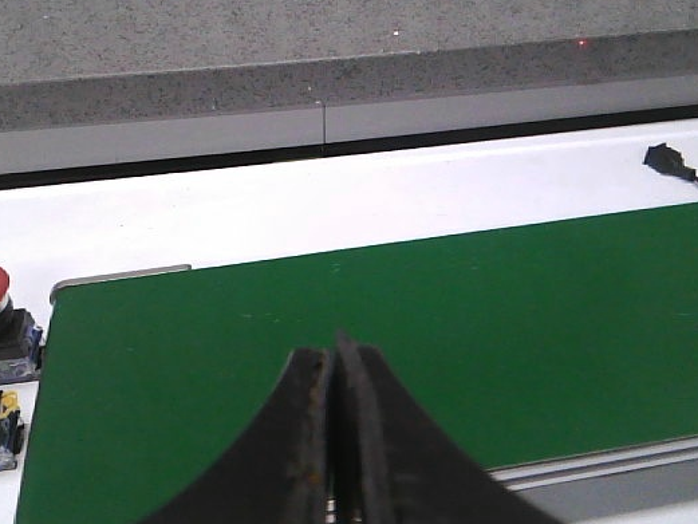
Looking at this photo, what's the depth of the green belt at (503, 324)? Use a full sentence.
The depth of the green belt at (503, 324) is 35.4 cm.
Looking at this photo, what's the depth of pixel (685, 212)? Use a full sentence.
The depth of pixel (685, 212) is 41.5 cm.
Looking at this photo, what's the depth of pixel (615, 463)? Use a full sentence.
The depth of pixel (615, 463) is 31.0 cm.
Looking at this photo, what's the depth of pixel (394, 162)? Use a full sentence.
The depth of pixel (394, 162) is 56.6 cm.
